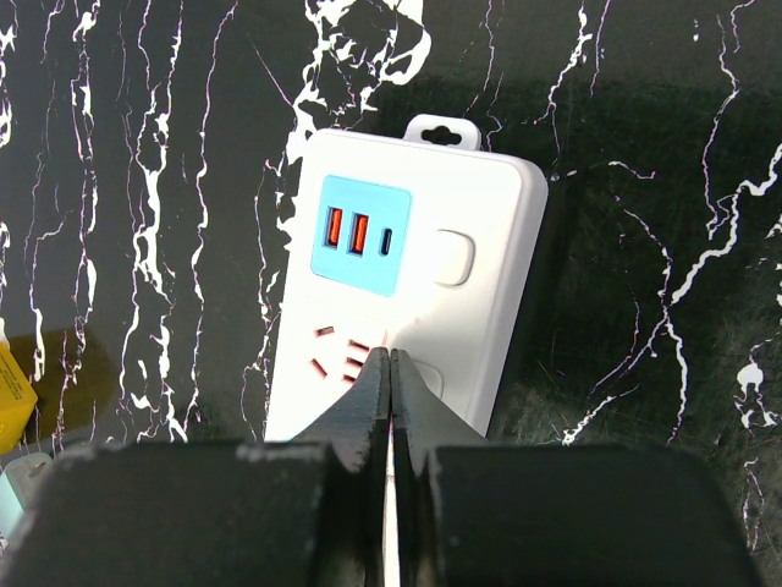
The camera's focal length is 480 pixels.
- the yellow block side-to-side offset: left 255 mm
- the yellow block camera range: 321 mm
